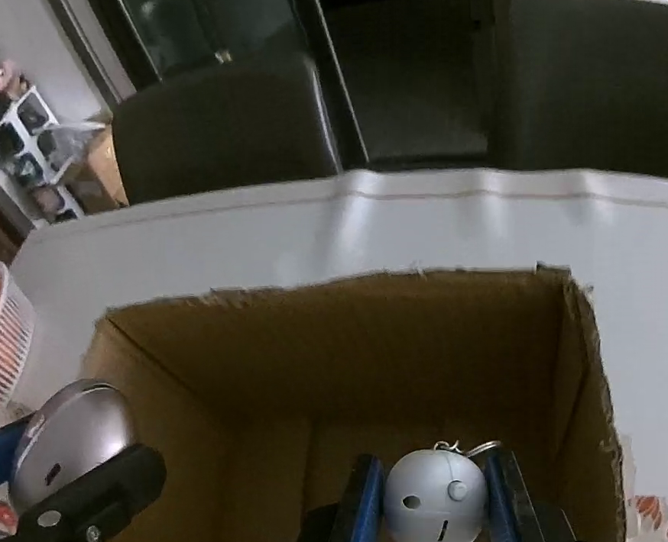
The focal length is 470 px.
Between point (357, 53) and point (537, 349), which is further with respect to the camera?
point (357, 53)

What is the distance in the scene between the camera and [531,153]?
556 millimetres

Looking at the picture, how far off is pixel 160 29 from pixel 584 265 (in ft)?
5.24

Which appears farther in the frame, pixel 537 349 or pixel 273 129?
pixel 273 129

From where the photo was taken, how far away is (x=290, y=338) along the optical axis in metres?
0.22

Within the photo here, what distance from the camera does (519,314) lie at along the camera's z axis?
17.4cm

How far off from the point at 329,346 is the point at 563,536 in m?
0.15

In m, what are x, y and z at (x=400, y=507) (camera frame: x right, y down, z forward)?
(0.014, 0.053, 0.097)

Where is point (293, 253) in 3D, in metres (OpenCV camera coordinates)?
(-0.038, -0.017, 0.442)

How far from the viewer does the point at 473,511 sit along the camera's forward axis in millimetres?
94

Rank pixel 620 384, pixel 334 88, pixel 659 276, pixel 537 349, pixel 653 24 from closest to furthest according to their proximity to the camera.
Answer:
pixel 537 349 → pixel 620 384 → pixel 659 276 → pixel 653 24 → pixel 334 88

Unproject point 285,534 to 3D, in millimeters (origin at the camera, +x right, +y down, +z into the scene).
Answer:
(-37, 163, 264)

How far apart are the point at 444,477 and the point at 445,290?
8.8cm

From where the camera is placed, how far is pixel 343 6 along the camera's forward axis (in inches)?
105.46

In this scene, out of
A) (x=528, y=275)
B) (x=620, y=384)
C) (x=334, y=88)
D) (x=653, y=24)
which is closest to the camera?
(x=528, y=275)

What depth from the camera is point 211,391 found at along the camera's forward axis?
0.948 feet

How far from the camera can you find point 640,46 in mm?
427

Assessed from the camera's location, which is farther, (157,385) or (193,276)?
(193,276)

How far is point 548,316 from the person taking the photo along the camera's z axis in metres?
0.17

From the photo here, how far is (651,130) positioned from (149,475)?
1.966ft

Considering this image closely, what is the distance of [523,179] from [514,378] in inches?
10.02

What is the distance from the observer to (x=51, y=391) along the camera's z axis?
0.45m

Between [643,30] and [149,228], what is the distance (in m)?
0.64
